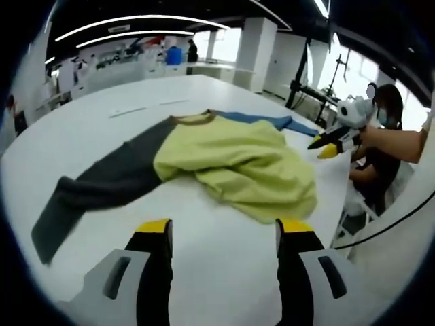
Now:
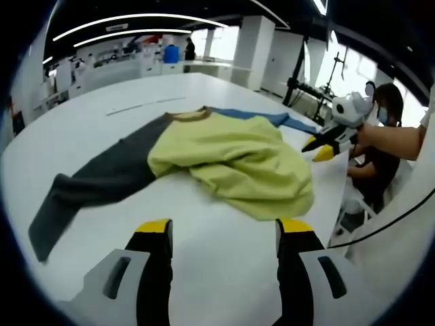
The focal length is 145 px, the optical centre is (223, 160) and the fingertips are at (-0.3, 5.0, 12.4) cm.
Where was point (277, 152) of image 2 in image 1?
[281, 156]
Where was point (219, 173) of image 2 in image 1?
[225, 177]
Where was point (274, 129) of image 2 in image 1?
[278, 133]
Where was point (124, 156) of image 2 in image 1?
[128, 160]
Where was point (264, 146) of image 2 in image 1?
[268, 150]
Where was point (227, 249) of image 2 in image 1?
[231, 251]
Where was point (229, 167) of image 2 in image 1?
[234, 172]
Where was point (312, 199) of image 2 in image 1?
[315, 202]
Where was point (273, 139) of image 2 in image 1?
[277, 143]
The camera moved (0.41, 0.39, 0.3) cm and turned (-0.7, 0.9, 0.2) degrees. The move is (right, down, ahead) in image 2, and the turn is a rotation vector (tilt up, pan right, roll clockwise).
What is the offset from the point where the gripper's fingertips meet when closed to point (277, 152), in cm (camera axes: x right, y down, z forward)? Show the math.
In image 1: (281, 156)
Lens distortion: small
With the camera's turn undone = (281, 156) rotated by (0.7, -0.9, -0.2) degrees = (278, 154)
Disparity in y = 154 − 152 = 2 px, too small to triangulate
Depth ≈ 21.7 cm
Right of the camera ≈ 8.6 cm
Down from the camera ≈ -1.2 cm
From the fingertips = (right, down, depth) − fingertips = (8.6, -1.2, 21.7) − (-0.3, 5.0, 12.4) = (8.9, -6.2, 9.3) cm
Is that point where the fingertips would close? no
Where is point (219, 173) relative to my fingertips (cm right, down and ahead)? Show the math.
In image 1: (225, 177)
Lens distortion: small
With the camera's turn undone = (225, 177) rotated by (0.7, -0.9, -0.2) degrees = (223, 175)
Disparity in x = 223 − 219 = 4 px, too small to triangulate
Depth ≈ 19.1 cm
Right of the camera = (x − centre x) × depth ÷ focal length = (219 − 223) × 19.1 ÷ 145 = -0.5 cm
Down from the camera = (y − centre y) × depth ÷ focal length = (173 − 160) × 19.1 ÷ 145 = 1.7 cm
From the fingertips = (right, down, depth) − fingertips = (-0.5, 1.7, 19.1) − (-0.3, 5.0, 12.4) = (-0.2, -3.3, 6.7) cm
Is that point where the fingertips would close? no
